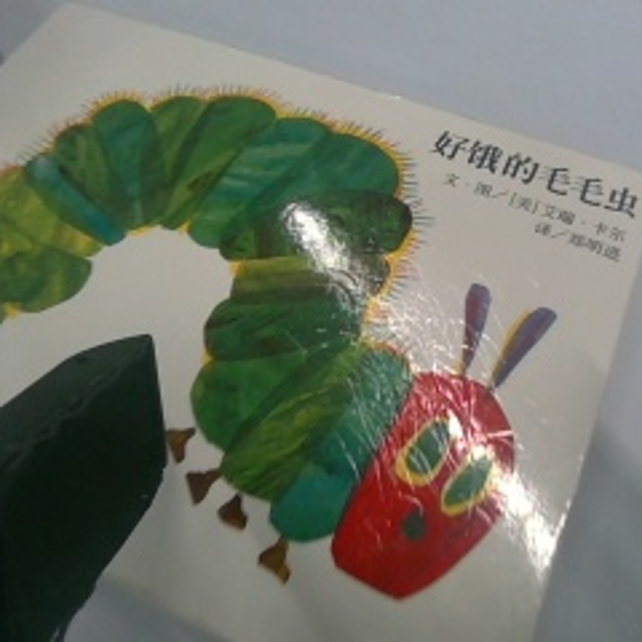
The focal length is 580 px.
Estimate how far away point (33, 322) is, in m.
0.13
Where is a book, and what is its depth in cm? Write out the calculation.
Pixel: (365, 255)
Edge pixels: (133, 592), (287, 65)
Size in pixels = √((287 − 133)² + (592 − 65)²) = 549 px
True size ≈ 13.2 cm
Distance = focal length × true size / size in pixels = 580 × 13.2 / 549 = 13.9 cm
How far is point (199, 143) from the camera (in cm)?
14.8
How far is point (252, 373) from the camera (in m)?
0.12
